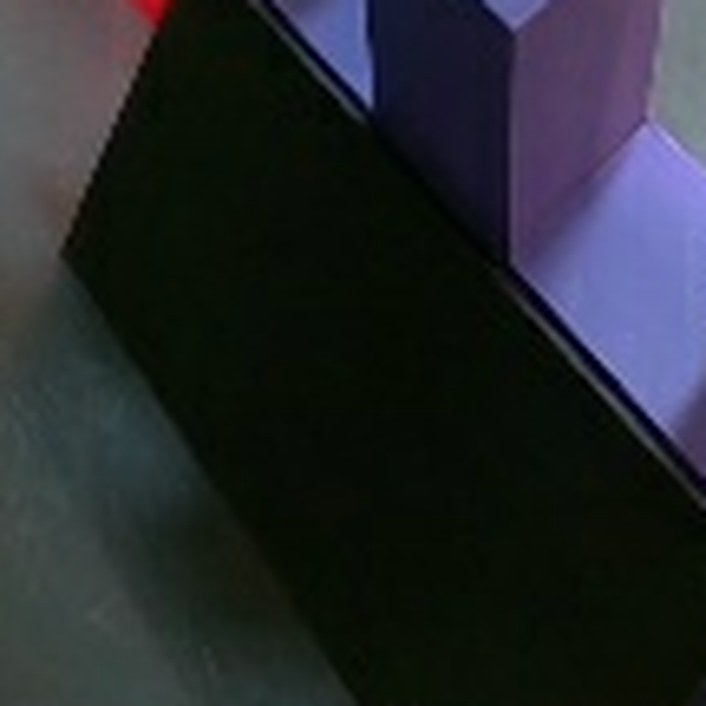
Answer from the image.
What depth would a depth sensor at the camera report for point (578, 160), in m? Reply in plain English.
Point (578, 160) has a depth from the camera of 0.142 meters.
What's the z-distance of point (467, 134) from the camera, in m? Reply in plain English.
Point (467, 134) has a depth from the camera of 0.135 meters.
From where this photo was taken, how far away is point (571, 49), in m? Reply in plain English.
The distance from the camera to point (571, 49) is 0.126 meters.
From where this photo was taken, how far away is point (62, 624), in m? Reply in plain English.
The camera is separated from point (62, 624) by 0.124 meters.
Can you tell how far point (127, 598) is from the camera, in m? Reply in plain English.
Measured from the camera, point (127, 598) is 0.135 meters away.
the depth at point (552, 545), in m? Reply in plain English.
The camera sees point (552, 545) at a depth of 0.133 meters.
